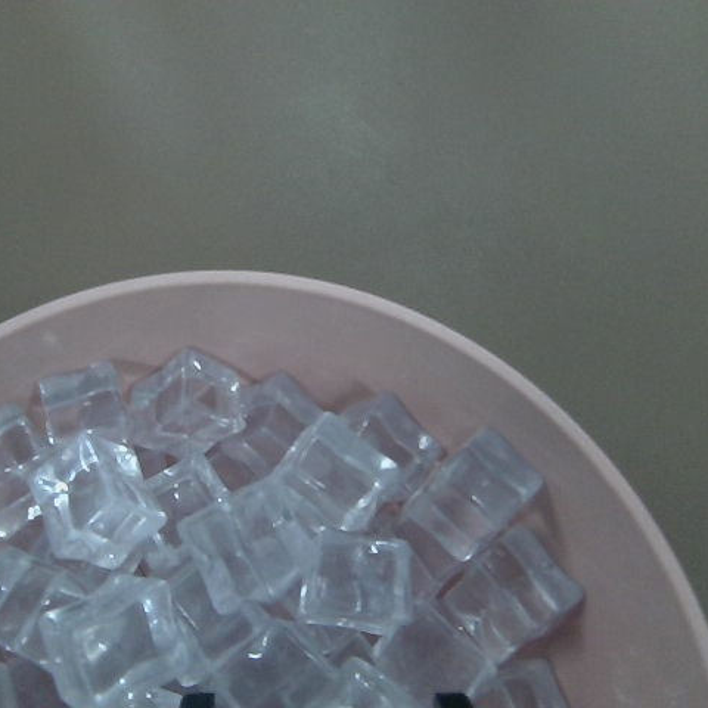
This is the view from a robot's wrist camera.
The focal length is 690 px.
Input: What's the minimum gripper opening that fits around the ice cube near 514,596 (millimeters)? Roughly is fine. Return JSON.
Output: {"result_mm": 28}
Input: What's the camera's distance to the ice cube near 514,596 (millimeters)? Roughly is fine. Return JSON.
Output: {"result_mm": 172}
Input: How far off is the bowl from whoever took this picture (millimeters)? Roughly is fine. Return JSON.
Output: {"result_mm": 162}
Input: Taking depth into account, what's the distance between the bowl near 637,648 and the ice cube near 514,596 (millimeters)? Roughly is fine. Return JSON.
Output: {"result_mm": 29}
